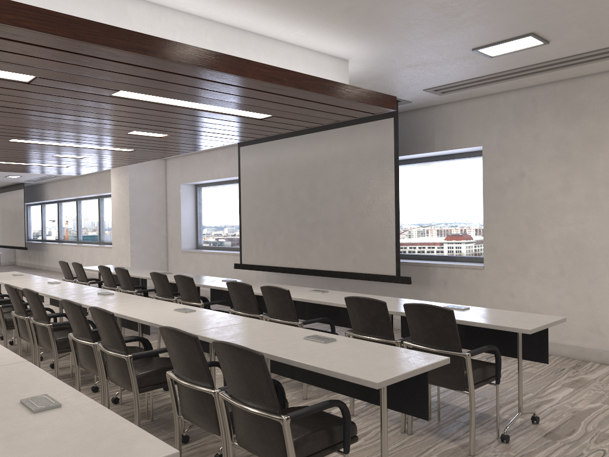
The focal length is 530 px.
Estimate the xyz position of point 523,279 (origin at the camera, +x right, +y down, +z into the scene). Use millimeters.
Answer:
(2461, 568, 5922)

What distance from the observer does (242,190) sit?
8.66 m

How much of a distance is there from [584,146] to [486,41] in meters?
1.90

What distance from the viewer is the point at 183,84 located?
379 cm

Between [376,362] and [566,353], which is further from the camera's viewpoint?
[566,353]

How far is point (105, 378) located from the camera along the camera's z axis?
370 cm

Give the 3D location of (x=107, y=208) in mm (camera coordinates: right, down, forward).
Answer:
(-5633, -577, 15115)

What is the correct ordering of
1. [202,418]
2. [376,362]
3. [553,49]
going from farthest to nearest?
[553,49], [202,418], [376,362]

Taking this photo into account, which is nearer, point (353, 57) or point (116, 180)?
point (353, 57)

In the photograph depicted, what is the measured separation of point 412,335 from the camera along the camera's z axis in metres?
3.55

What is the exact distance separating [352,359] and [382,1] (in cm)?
235

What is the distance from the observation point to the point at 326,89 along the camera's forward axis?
4126 millimetres

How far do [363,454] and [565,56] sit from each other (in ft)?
12.7

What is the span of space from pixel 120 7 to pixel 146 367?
2.35 m

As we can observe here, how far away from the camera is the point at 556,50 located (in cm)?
459

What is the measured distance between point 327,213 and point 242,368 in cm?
502

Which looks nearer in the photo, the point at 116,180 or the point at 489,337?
the point at 489,337

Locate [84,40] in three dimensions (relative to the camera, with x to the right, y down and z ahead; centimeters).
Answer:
(-119, -102, 285)

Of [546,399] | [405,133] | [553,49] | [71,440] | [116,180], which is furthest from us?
[116,180]

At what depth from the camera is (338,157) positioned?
7.08m

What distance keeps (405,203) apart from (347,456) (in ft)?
17.8

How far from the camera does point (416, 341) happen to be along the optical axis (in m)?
3.53

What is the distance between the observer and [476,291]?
20.8 ft
